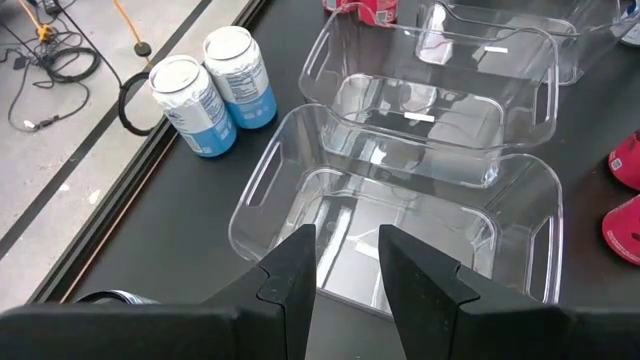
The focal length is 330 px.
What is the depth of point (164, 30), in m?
1.913
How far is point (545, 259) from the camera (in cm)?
25.4
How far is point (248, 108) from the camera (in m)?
0.410
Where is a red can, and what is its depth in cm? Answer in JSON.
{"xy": [623, 169], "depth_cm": 36.1}
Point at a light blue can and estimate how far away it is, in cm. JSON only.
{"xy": [234, 63], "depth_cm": 35.4}
